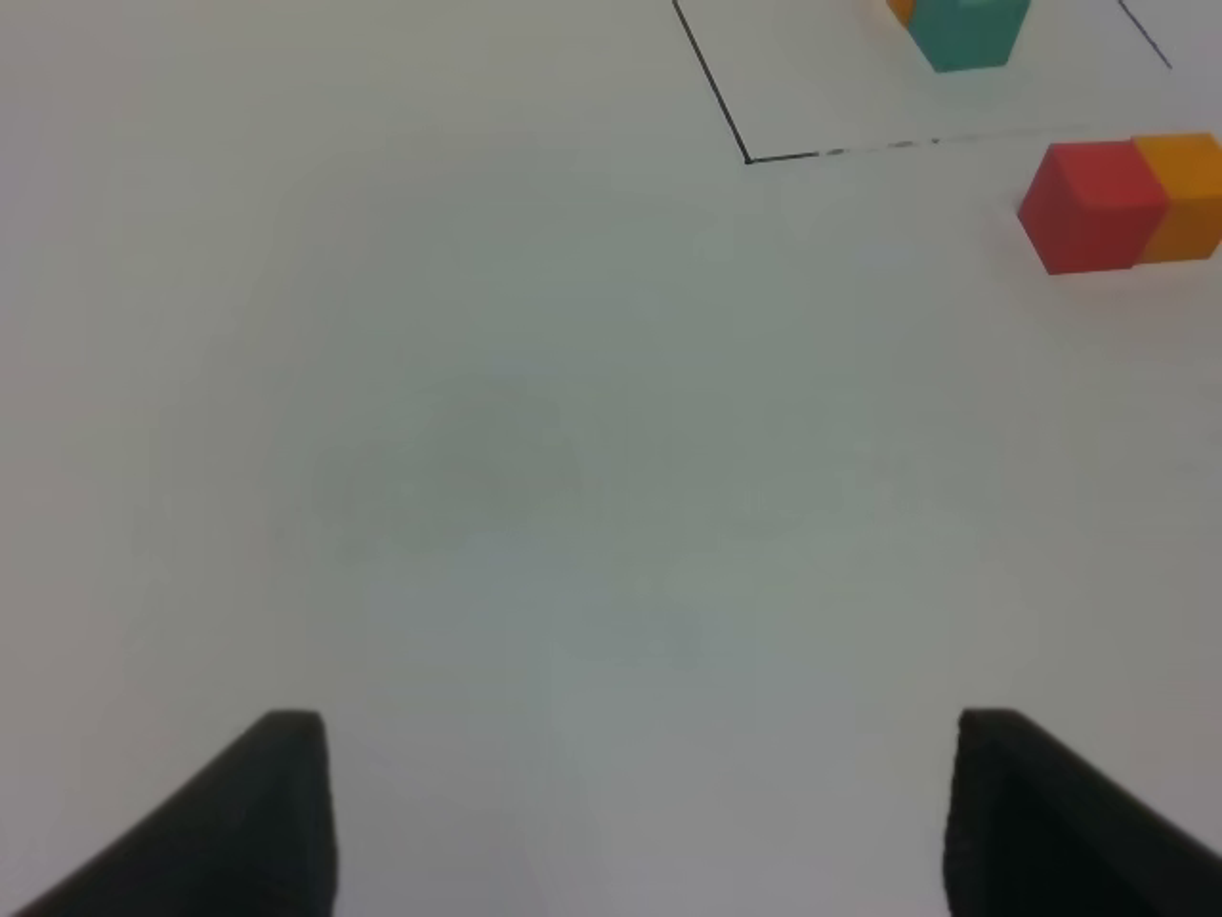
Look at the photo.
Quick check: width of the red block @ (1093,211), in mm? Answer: Roughly 60 mm
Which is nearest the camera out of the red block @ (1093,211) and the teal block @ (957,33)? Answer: The red block
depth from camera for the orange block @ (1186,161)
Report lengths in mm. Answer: Roughly 484 mm
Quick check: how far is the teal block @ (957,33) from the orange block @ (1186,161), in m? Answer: Roughly 0.132 m
